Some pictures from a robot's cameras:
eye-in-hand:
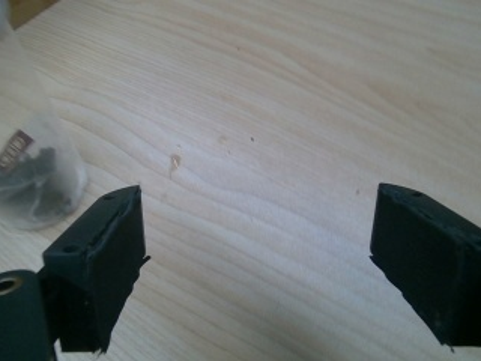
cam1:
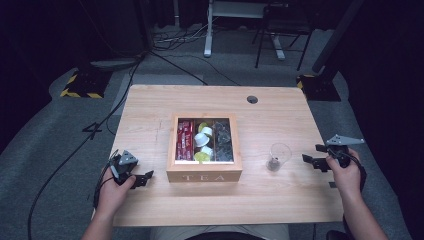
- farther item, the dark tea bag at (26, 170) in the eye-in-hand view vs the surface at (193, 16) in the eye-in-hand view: The surface at (193, 16) in the eye-in-hand view
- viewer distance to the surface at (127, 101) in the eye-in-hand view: 8.1 in
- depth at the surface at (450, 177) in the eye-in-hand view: 6.9 in
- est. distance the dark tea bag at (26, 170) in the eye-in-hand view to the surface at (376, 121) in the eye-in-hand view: 7.3 in
